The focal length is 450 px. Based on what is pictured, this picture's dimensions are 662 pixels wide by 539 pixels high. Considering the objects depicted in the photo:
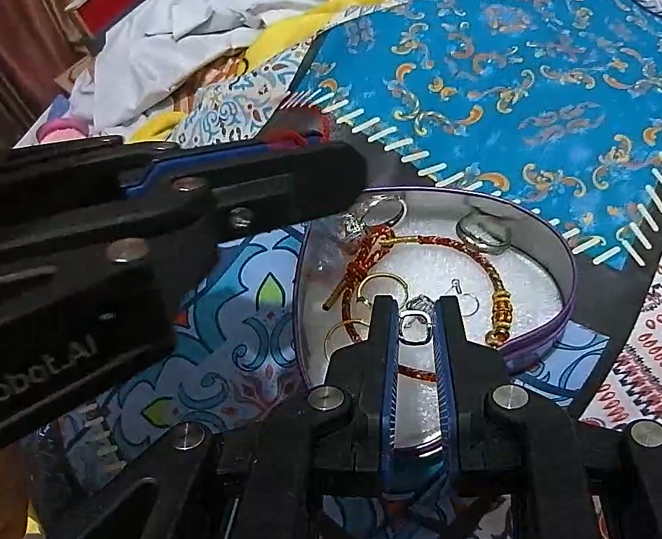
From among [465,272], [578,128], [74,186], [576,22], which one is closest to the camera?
[74,186]

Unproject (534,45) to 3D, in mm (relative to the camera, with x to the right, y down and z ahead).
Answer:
(114, -126, 213)

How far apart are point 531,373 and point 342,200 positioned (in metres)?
0.097

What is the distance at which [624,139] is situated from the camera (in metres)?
0.170

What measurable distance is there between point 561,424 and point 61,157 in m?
0.133

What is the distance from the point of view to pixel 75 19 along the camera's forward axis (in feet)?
2.859

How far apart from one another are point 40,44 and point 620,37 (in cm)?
171.2

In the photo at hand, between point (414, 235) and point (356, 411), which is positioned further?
point (414, 235)

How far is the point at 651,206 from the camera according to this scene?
0.524 feet

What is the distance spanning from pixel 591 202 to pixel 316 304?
0.126m

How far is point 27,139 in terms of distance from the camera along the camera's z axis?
758mm

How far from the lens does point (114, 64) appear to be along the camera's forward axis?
24.92 inches

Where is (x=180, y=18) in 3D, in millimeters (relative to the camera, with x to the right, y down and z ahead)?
(-259, -385, 608)

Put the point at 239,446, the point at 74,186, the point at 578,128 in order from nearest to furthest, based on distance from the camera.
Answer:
the point at 239,446 → the point at 74,186 → the point at 578,128

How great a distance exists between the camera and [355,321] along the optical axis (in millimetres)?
156

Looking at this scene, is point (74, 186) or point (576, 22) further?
point (576, 22)

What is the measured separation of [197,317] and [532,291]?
0.142 m

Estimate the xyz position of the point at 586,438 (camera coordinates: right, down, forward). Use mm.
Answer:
(43, 32, 66)

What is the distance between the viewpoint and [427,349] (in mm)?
142

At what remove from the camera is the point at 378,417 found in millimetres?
79

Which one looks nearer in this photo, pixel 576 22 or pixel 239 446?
pixel 239 446

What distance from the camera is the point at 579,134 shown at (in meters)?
0.182

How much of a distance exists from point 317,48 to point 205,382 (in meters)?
0.202
